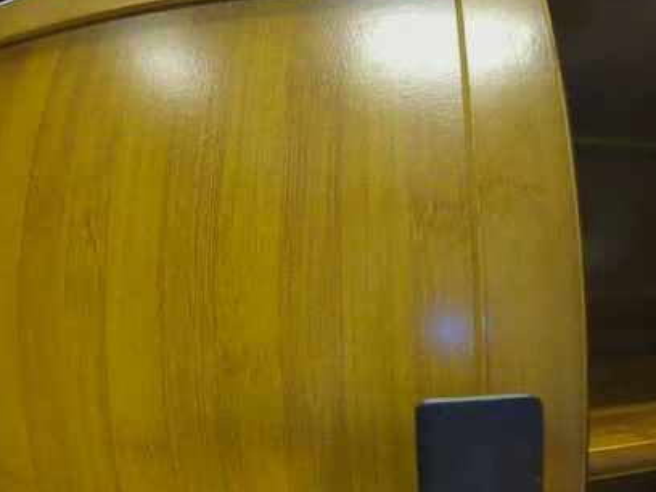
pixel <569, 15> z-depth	22 centimetres
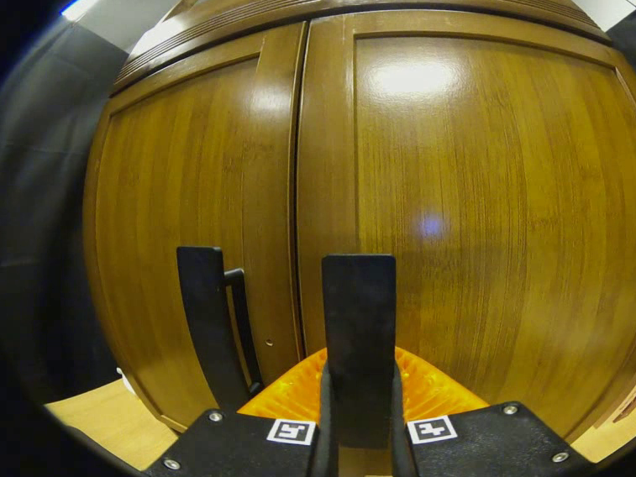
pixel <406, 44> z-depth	13 centimetres
